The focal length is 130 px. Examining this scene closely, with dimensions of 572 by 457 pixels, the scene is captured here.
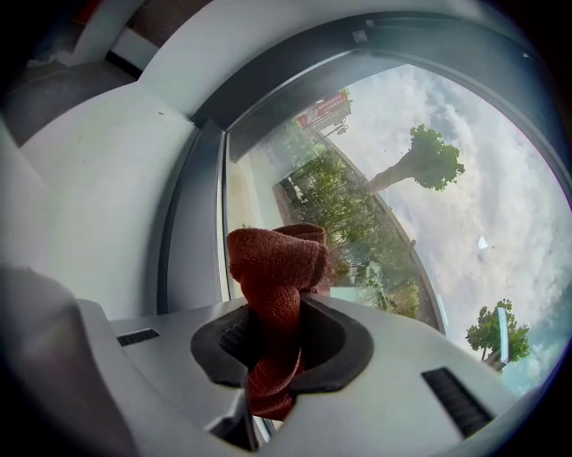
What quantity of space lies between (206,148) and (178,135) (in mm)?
119

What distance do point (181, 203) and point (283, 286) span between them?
0.633 feet

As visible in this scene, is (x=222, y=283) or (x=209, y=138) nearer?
(x=222, y=283)

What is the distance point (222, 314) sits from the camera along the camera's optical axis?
6.5cm

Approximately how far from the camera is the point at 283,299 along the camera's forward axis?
0.253 ft

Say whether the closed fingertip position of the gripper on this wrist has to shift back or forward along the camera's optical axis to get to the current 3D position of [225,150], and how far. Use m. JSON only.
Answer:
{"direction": "forward", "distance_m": 0.246}

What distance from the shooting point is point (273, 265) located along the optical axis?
0.081m

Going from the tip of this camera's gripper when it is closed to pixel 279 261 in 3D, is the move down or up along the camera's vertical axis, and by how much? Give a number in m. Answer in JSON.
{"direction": "up", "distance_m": 0.031}

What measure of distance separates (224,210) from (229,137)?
1.172 feet

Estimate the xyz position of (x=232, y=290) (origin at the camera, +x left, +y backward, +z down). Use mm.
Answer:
(72, -176, 92)

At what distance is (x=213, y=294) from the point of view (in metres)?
0.151

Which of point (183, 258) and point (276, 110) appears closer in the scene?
point (183, 258)

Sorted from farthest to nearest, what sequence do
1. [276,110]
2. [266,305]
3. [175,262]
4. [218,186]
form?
[276,110]
[218,186]
[175,262]
[266,305]

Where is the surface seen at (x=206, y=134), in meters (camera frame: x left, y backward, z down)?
(0.216, -0.304, -0.255)

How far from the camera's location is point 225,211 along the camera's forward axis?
24.0cm

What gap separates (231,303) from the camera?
0.081m

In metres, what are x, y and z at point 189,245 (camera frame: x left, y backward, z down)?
(0.126, -0.159, 0.026)

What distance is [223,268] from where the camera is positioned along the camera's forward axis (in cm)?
18.5

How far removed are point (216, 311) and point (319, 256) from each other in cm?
7.3

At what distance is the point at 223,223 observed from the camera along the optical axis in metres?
0.228

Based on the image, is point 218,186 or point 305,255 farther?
point 218,186

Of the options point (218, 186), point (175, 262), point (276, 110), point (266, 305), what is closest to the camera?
point (266, 305)

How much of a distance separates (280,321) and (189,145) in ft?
1.478

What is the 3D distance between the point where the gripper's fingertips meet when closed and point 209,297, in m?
0.100

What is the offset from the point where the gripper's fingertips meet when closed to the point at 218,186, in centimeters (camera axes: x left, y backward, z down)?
(12.8, -15.4, -13.4)

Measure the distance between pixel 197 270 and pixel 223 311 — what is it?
110 mm

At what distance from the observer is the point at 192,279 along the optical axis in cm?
14.0
